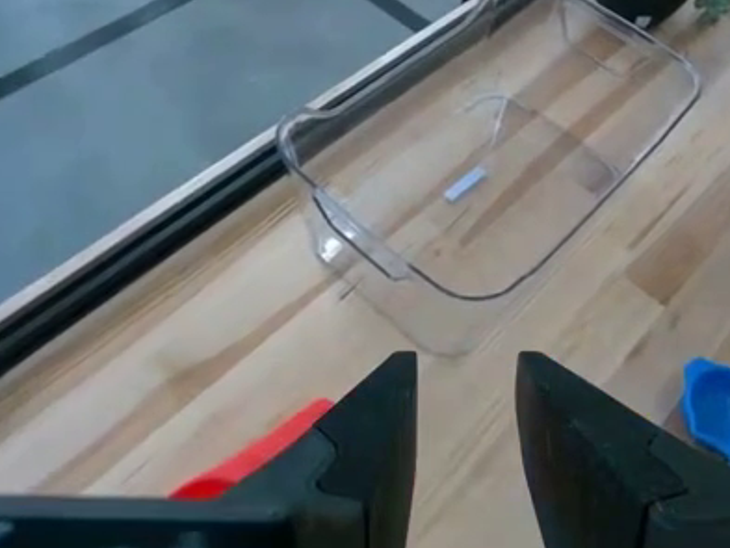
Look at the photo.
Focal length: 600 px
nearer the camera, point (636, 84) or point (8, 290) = point (636, 84)
